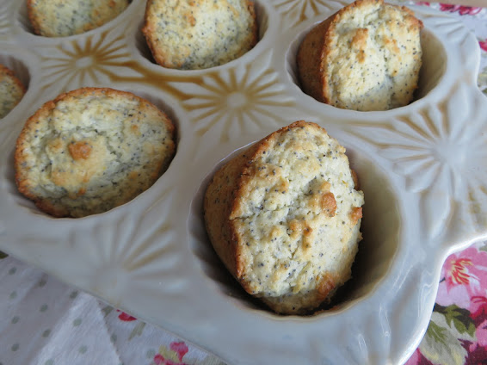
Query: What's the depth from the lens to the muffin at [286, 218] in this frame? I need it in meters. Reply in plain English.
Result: About 0.187 metres from the camera.
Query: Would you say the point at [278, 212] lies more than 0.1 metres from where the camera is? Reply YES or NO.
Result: YES.
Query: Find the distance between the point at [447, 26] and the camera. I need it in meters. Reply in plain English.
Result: About 0.262 metres from the camera.
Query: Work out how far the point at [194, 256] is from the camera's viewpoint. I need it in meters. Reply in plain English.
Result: Estimated at 0.197 metres.
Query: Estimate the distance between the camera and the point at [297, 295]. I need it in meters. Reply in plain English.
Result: Looks like 0.187 metres.
